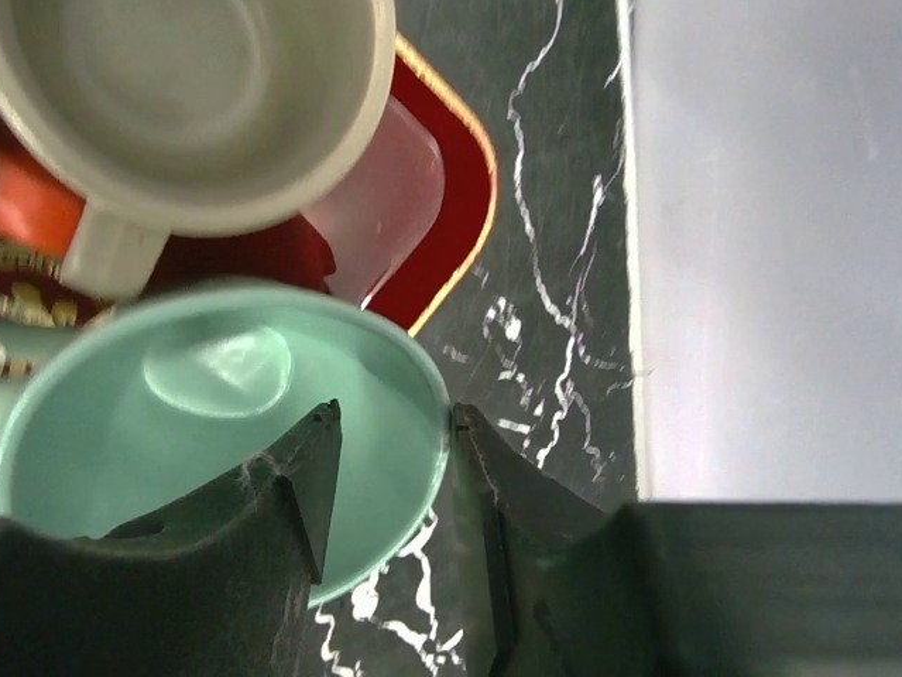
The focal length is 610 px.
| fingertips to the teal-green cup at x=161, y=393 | 2.3 in |
